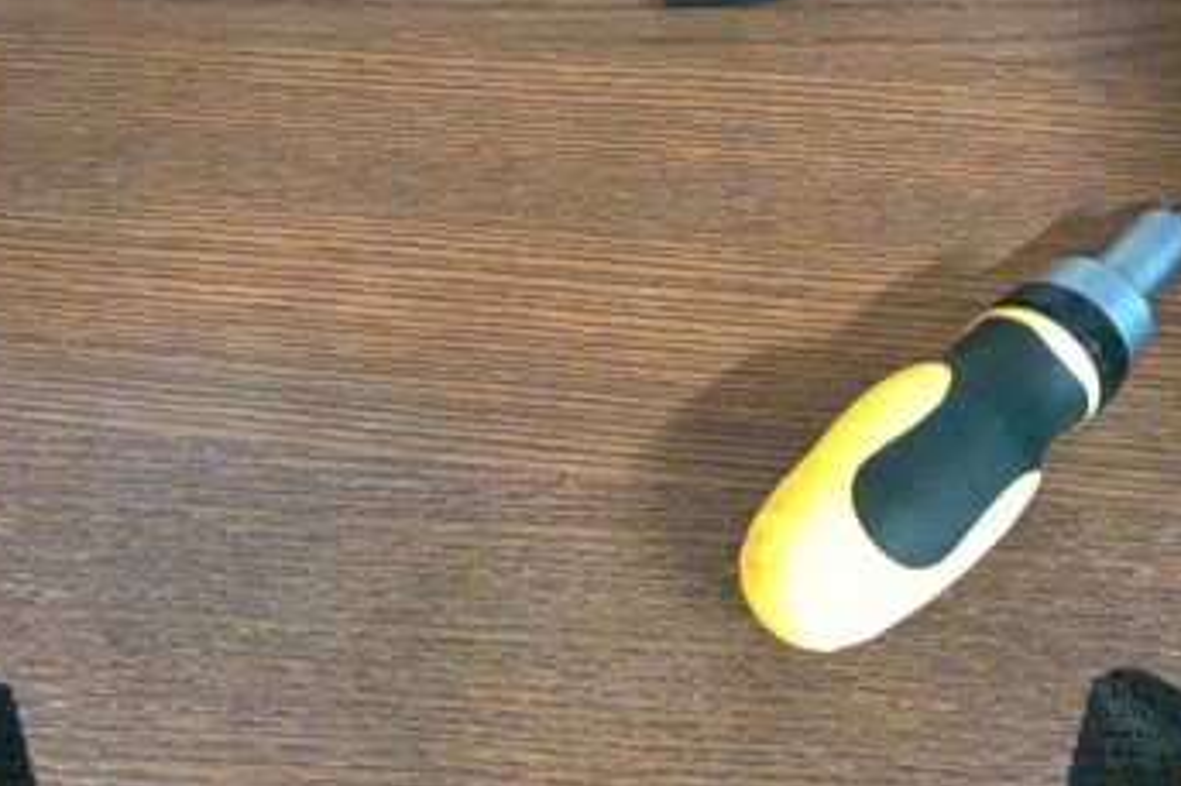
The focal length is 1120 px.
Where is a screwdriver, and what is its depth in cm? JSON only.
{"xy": [904, 495], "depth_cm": 16.3}
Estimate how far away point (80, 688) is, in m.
0.184
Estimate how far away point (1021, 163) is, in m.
0.228
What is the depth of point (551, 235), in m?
0.223
